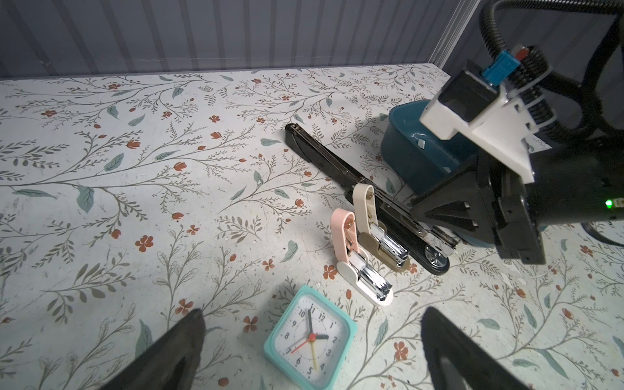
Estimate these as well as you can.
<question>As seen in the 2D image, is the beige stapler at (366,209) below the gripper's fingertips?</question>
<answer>No.</answer>
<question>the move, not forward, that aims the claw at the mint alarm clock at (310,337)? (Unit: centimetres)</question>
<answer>0.0 centimeters right, 9.6 centimeters down.</answer>
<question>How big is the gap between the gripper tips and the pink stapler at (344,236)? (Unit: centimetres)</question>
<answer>12.2 centimeters.</answer>
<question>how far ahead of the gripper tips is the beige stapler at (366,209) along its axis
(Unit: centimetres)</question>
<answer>15.8 centimeters.</answer>
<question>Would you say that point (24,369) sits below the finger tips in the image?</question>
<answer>Yes.</answer>
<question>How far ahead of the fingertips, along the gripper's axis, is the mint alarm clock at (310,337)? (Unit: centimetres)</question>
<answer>5.4 centimeters.</answer>
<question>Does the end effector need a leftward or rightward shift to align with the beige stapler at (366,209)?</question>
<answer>Right.</answer>
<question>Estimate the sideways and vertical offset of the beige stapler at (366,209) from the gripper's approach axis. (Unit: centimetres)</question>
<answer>6.6 centimeters right, 4.0 centimeters down.</answer>
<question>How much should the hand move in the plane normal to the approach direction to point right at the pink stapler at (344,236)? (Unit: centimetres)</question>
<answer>3.4 centimeters right, 4.1 centimeters down.</answer>
